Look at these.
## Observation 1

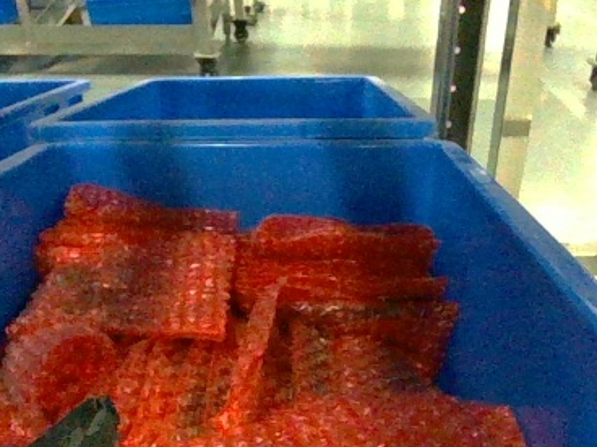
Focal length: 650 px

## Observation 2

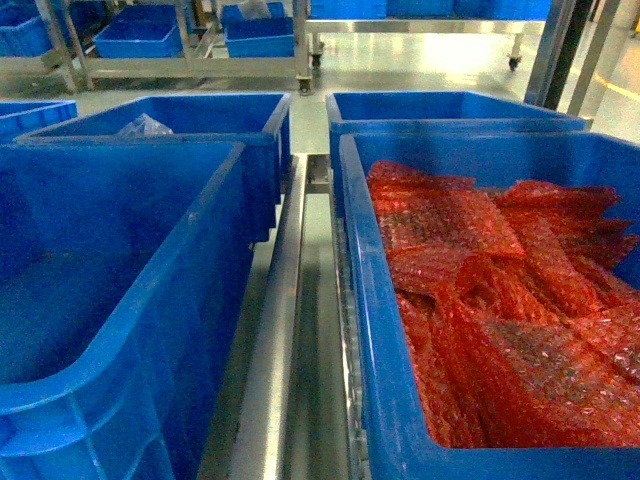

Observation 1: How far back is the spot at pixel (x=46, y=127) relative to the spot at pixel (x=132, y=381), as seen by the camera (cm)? 21.4 centimeters
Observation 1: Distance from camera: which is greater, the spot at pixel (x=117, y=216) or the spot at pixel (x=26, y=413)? The spot at pixel (x=117, y=216)
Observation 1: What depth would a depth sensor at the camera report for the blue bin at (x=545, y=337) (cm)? 28.1 centimeters
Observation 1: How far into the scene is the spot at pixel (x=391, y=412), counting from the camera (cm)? 29.9 centimeters
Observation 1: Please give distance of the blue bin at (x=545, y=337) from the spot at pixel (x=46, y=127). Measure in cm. 44.5 centimeters
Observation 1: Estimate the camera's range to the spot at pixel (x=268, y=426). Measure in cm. 29.7 centimeters
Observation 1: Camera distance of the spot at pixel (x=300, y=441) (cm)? 28.4 centimeters
